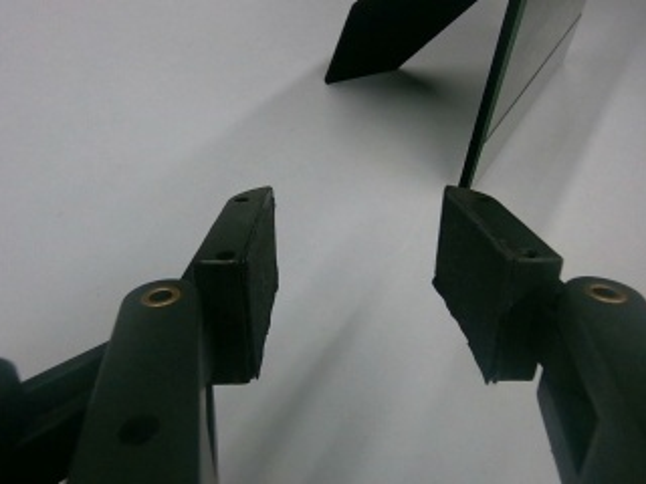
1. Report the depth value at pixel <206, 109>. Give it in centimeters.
20.2 cm
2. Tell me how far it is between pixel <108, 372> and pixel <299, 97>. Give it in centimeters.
18.2 cm
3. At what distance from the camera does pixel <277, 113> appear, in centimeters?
20.8 cm
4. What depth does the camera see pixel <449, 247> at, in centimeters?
10.3 cm
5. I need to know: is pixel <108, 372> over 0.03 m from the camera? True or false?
True
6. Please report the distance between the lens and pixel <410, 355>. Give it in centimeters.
15.1 cm
